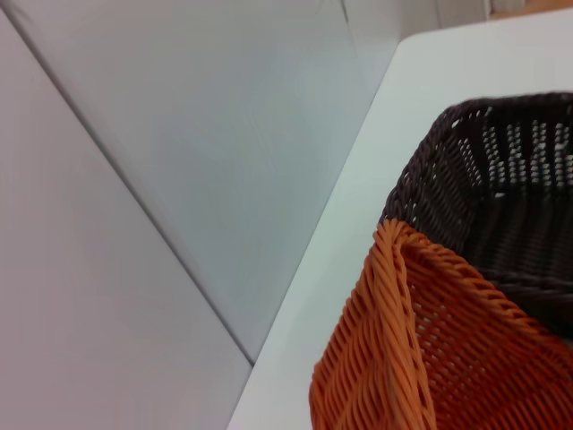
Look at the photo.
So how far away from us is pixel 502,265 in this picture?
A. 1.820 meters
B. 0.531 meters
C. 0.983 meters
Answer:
B
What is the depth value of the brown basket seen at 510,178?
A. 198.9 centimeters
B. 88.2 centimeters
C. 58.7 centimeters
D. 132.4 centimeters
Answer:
C
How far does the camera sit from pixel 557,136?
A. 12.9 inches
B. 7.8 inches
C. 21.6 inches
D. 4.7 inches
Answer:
C
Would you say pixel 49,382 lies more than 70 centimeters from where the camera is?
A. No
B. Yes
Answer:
A
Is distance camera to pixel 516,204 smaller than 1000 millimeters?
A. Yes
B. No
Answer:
A
